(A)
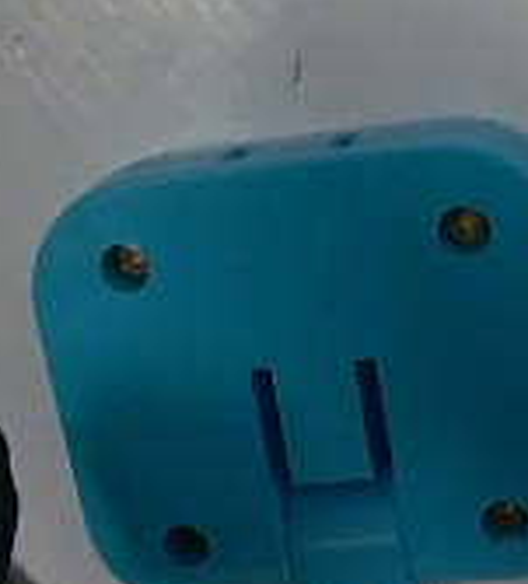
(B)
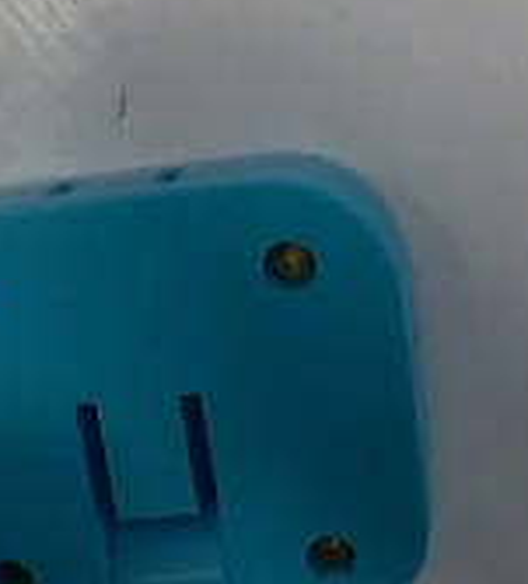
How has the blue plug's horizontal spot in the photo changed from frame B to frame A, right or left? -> right
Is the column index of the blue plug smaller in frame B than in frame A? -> yes
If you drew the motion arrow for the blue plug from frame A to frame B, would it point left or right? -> left
